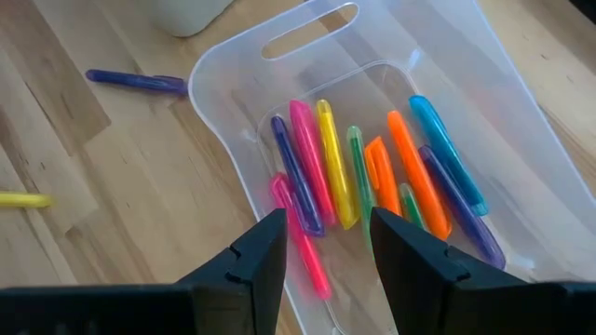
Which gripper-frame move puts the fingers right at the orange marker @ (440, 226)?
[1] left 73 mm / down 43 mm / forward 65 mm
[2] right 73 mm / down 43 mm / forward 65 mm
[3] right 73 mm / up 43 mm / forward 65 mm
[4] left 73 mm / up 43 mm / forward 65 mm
[2]
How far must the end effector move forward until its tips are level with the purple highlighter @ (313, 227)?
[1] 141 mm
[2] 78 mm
[2]
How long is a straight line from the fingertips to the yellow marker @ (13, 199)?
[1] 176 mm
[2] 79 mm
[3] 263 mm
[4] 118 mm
[3]
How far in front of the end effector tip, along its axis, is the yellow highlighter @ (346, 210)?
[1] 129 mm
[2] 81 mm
[2]
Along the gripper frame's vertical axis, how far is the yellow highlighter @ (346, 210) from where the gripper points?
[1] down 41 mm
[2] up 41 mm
[1]
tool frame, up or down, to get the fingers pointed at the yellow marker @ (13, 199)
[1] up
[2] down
[2]
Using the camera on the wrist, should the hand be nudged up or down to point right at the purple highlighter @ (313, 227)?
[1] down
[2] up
[1]
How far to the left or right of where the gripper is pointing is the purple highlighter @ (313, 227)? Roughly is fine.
left 4 mm
